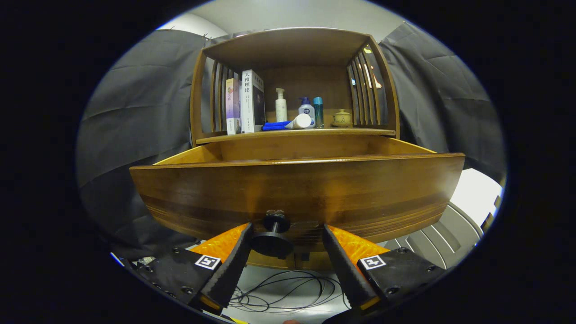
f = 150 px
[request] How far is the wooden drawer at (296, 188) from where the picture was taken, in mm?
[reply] Approximately 135 millimeters
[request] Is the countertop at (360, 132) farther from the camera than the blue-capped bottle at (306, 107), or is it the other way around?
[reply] The blue-capped bottle
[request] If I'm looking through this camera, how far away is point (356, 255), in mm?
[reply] Approximately 80 millimeters
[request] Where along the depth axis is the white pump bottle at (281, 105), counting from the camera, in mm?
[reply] Approximately 527 millimeters
